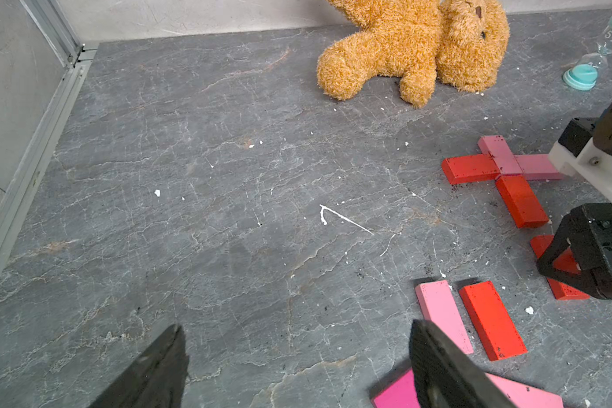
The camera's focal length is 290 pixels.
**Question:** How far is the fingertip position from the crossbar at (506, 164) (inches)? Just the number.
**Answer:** 15.1

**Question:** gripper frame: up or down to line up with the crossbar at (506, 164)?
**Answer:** down

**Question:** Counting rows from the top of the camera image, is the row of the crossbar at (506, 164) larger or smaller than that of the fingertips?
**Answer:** smaller

